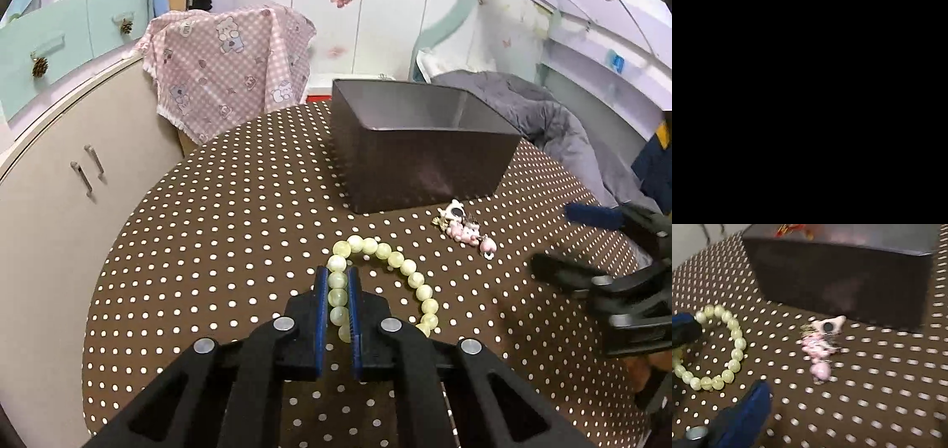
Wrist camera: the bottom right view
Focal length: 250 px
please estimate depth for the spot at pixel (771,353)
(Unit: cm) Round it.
Maybe 19 cm.
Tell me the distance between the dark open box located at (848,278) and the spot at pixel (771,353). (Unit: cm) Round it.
Just about 8 cm.
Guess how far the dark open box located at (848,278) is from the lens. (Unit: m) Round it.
Its depth is about 0.16 m.
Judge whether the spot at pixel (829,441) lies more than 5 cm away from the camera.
yes
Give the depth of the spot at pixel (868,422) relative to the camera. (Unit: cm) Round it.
Its depth is about 14 cm.
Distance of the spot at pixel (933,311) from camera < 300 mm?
yes
